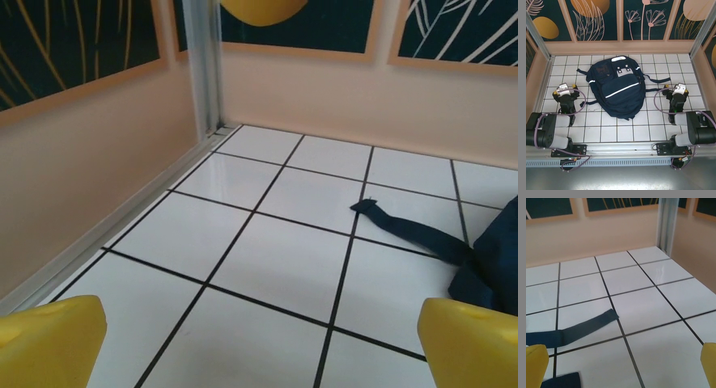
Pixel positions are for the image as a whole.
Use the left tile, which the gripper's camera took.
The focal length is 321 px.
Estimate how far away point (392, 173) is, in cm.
39.1
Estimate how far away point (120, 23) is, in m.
0.353
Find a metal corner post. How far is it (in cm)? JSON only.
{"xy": [203, 65], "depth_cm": 49.0}
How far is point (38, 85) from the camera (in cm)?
28.1
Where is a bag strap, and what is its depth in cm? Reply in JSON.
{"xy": [405, 226], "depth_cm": 30.1}
